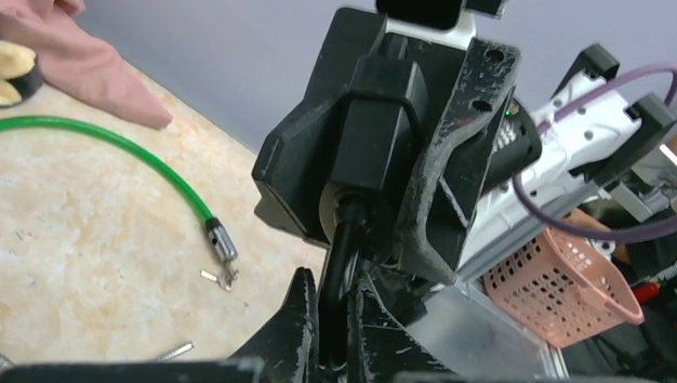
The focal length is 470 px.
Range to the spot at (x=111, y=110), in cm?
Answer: Looks like 60.1 cm.
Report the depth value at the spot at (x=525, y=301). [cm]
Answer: About 90.4 cm.
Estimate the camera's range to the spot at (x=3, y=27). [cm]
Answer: 50.7 cm, roughly.
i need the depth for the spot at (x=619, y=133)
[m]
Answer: Around 0.373 m.
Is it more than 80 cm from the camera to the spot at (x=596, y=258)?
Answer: yep
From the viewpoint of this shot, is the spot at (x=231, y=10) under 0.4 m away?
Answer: nope
